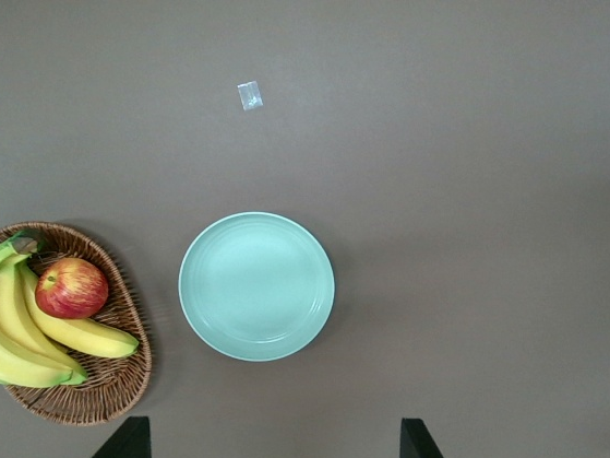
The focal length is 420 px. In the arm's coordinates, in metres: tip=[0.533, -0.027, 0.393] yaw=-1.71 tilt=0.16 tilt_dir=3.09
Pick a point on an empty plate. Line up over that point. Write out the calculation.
Empty plate: pixel (256, 285)
Going straight down, the gripper lands at: (290, 240)
Gap right in the image: about -0.045 m
Gap up in the image: about -0.059 m
Image right, in the arm's axes = (cos(yaw), sin(yaw)) = (cos(-1.71), sin(-1.71)) = (-0.139, -0.990)
Image up, in the arm's axes = (-sin(yaw), cos(yaw)) = (0.990, -0.139)
Move = gap right * image right + gap up * image up = -0.045 * (-0.139, -0.990) + (-0.059) * (0.990, -0.139) = (-0.052, 0.053) m
New position = tip + move = (0.533, -0.027) + (-0.052, 0.053) = (0.481, 0.026) m
Length of the move = sqrt((-0.052)^2 + 0.053^2) = 0.074 m
Lined up before moving (within 0.02 m)? 0.074 >= 0.02, so no
